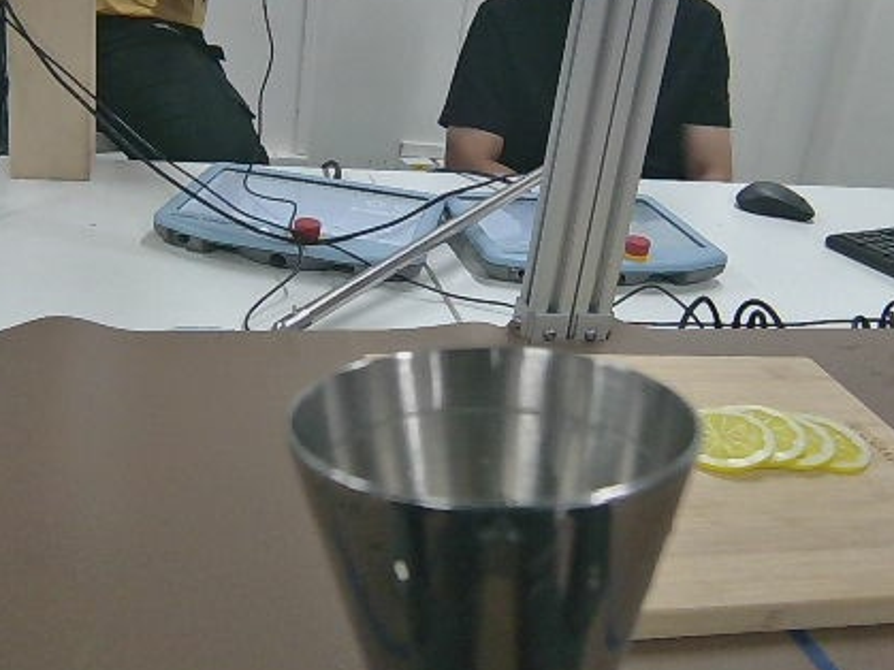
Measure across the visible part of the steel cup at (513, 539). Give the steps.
Actual size ≈ 6.7 cm
Opposite edges: (323, 539), (666, 539)
Size in the image = 666 - 323 = 343 px
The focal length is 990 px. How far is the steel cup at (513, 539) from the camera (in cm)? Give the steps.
Distance = focal length · actual size / size in the image = 990 · 6.7 / 343 = 19.3 cm
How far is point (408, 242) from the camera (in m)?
1.068
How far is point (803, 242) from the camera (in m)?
1.317
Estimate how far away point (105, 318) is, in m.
0.894
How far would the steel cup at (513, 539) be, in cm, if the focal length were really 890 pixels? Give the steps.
Distance = focal length · actual size / size in the image = 890 · 6.7 / 343 = 17.4 cm
